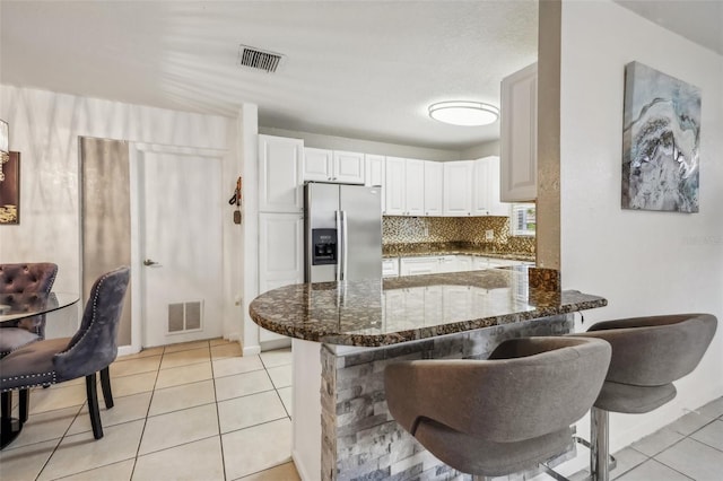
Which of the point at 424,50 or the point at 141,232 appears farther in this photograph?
the point at 141,232

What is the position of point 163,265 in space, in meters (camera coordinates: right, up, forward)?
(-2.10, -0.27, 3.57)

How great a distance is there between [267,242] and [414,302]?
2492 mm

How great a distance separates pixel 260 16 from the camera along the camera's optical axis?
1948 millimetres

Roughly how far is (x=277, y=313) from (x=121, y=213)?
122 inches

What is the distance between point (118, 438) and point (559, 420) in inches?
94.3

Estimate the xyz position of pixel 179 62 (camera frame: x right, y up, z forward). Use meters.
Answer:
(-1.35, 1.31, 2.49)

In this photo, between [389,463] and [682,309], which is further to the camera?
[682,309]

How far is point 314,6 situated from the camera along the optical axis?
6.10 ft

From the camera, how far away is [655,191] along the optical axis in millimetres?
1937

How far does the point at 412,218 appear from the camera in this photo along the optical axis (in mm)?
5207

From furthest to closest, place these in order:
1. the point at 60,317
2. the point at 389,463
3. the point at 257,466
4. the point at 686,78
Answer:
1. the point at 60,317
2. the point at 686,78
3. the point at 257,466
4. the point at 389,463

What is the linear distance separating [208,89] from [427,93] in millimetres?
1954

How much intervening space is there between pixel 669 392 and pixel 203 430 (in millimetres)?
2359

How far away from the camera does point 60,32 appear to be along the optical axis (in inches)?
81.7

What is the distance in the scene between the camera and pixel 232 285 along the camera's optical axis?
12.5 feet

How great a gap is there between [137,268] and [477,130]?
4.20m

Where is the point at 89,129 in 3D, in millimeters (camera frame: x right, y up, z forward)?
(-2550, 1045, 3172)

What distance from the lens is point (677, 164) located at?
2021 mm

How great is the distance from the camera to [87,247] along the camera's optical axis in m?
3.20

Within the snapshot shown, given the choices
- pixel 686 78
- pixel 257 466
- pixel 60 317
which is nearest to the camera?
pixel 257 466

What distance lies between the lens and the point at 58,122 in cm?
305

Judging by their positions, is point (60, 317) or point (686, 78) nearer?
point (686, 78)
